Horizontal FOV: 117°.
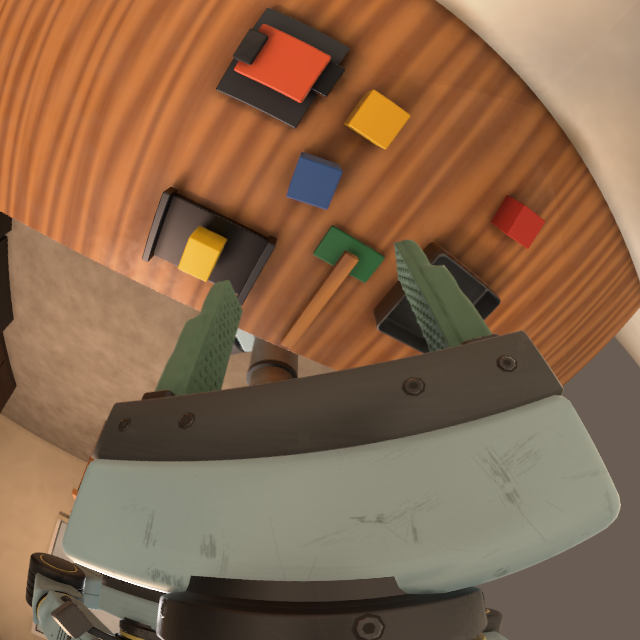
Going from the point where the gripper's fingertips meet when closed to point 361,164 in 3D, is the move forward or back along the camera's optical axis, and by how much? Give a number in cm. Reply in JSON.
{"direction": "forward", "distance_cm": 20.6}

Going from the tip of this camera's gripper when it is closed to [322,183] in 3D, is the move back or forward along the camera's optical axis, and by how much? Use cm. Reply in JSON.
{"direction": "forward", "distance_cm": 17.4}

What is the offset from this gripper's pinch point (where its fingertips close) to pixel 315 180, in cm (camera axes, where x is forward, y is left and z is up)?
(17.2, 0.2, 13.3)

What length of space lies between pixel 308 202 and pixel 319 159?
5.5 centimetres

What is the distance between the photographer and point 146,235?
400mm

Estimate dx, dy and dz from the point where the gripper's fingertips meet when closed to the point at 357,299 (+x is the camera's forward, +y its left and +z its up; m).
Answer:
(0.329, -0.061, 0.011)

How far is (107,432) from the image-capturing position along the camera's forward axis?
6.6 centimetres

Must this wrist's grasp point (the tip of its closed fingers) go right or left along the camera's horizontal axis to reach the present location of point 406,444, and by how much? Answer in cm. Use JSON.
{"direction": "right", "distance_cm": 1.8}

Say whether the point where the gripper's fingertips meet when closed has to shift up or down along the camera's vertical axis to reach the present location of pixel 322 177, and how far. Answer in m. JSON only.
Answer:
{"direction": "up", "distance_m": 0.136}

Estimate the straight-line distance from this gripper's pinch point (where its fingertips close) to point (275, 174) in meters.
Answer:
0.271

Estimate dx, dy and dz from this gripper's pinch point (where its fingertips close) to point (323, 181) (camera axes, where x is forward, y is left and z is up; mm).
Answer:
(173, -7, 132)

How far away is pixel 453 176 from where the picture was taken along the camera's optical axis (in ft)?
1.193

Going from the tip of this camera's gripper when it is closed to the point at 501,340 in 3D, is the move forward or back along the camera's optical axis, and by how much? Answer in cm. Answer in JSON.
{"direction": "back", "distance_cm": 8.9}

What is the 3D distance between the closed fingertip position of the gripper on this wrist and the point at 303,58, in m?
0.253

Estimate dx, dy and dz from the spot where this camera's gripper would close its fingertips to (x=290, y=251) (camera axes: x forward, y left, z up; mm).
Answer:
(278, 38, 75)

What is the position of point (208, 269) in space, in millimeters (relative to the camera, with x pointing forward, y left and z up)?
(383, 143, 65)

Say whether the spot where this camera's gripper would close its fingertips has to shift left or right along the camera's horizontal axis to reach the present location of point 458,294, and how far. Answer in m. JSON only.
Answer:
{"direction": "right", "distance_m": 0.050}

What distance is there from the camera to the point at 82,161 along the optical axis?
319mm

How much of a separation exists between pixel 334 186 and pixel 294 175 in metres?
0.046

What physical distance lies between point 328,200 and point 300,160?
0.184 ft
